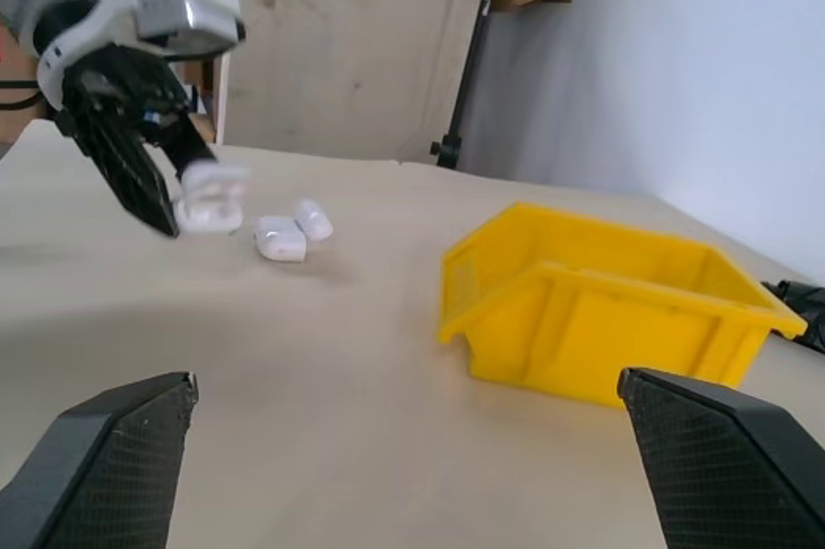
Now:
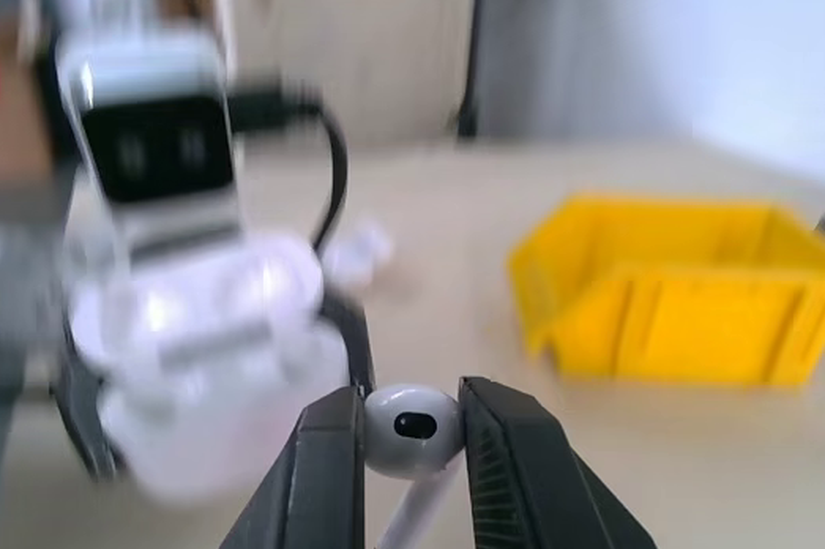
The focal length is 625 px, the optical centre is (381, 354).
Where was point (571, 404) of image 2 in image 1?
[475, 401]
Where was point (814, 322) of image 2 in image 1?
[729, 354]
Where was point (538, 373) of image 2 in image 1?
[449, 368]
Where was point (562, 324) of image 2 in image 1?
[476, 317]
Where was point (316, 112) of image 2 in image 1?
moved
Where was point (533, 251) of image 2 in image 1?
[469, 253]
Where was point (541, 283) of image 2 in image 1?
[467, 278]
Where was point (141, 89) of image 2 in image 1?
out of view
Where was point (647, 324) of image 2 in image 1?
[563, 330]
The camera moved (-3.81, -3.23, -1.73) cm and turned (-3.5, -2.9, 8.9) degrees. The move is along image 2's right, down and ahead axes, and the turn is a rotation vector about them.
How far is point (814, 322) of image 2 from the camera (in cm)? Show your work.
In image 1: (729, 354)
Lens distortion: small
Without the rotation = (729, 354) rotated by (3.5, 2.9, -8.9) degrees = (766, 257)
Disparity in y = 257 - 322 = -65 px
Pixels from centre = 257 - 354 = -97 px
Depth = (focal length · move down - pixels from centre · move ahead) / disparity = (625 · (-3.23) - (-97) · (-1.73)) / (-65) = (-2018.75 - 167.81) / (-65) = -2186.56 / (-65) = 33.6 cm
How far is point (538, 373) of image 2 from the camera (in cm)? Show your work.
In image 1: (449, 368)
Lens distortion: small
Without the rotation = (449, 368) rotated by (3.5, 2.9, -8.9) degrees = (480, 317)
Disparity in x = 480 - 538 = -58 px
Pixels from centre = 480 - 381 = 99 px
Depth = (focal length · move right - pixels from centre · move ahead) / disparity = (625 · (-3.81) - 99 · (-1.73)) / (-58) = (-2381.25 - (-171.27)) / (-58) = -2209.98 / (-58) = 38.1 cm
